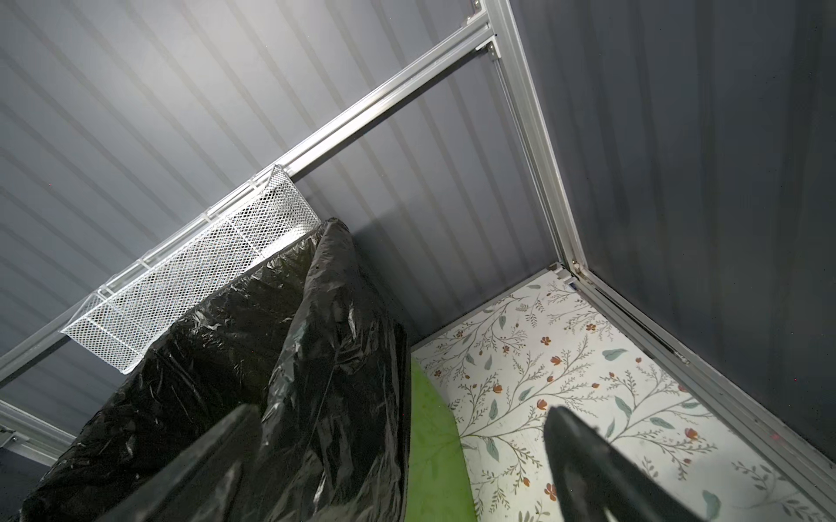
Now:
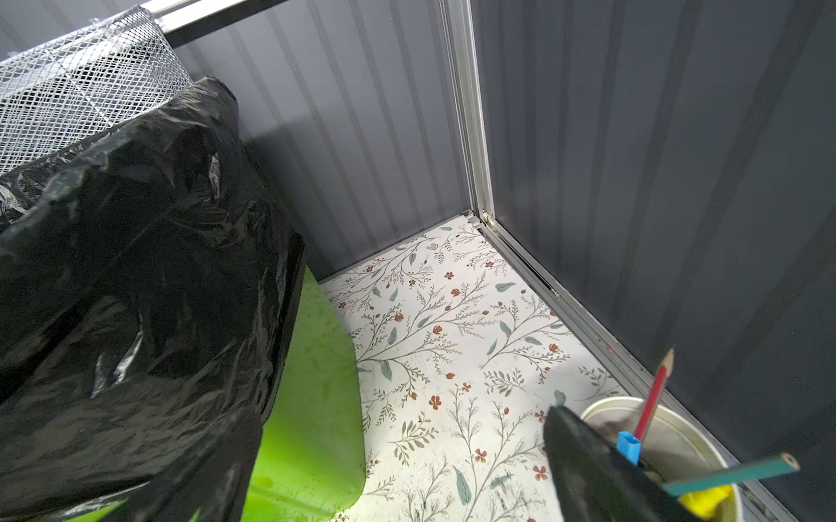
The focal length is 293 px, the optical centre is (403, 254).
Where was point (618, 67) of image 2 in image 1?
[717, 148]
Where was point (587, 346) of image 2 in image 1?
[738, 432]
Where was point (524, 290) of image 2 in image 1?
[639, 358]
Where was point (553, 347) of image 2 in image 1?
[690, 433]
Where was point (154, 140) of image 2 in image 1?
[320, 316]
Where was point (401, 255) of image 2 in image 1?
[490, 318]
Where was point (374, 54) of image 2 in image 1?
[447, 147]
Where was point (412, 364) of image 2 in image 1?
[518, 444]
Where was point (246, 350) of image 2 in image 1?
[384, 465]
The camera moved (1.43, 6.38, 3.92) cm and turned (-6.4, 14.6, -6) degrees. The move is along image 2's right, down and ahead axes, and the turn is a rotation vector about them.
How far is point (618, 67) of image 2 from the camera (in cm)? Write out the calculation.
Same point in image 1: (717, 148)
Lens distortion: small, but non-square pixels can throw off triangulation
Depth ≈ 25.3 cm
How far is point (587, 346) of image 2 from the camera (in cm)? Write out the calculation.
Same point in image 1: (738, 432)
Lens distortion: small, but non-square pixels can throw off triangulation
Depth ≈ 39.3 cm
